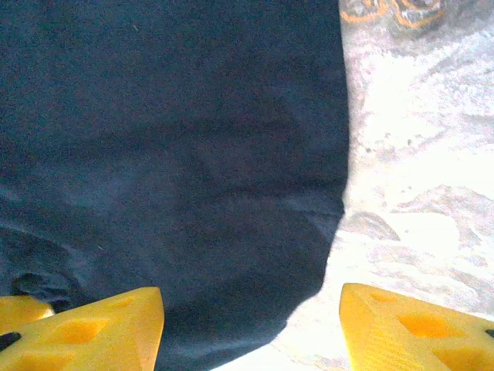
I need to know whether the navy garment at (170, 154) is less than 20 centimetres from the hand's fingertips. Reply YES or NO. YES.
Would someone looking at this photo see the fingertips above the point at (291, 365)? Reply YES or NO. YES.
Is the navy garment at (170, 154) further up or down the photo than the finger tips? Up.
